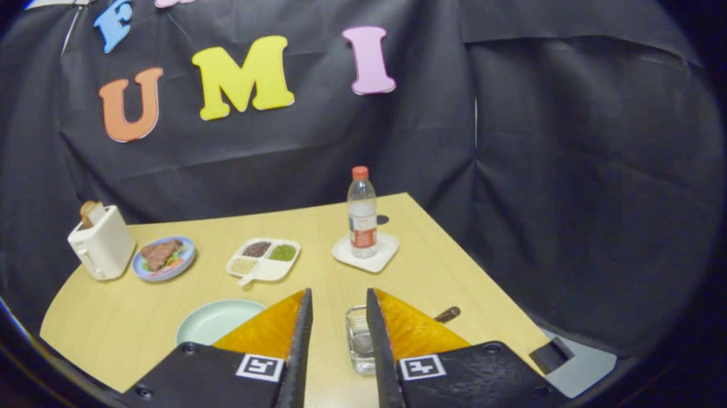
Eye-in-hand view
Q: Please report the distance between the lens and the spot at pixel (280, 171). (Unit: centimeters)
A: 90.5 centimeters.
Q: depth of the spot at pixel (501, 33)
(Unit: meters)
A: Looks like 0.623 meters.
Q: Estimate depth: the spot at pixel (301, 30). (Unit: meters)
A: About 0.711 meters from the camera.
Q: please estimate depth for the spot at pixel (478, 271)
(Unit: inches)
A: That's 19.4 inches.
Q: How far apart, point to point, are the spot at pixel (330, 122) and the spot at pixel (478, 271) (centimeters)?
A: Looks like 73.2 centimeters.
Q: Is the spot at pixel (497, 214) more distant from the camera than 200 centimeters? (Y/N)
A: N
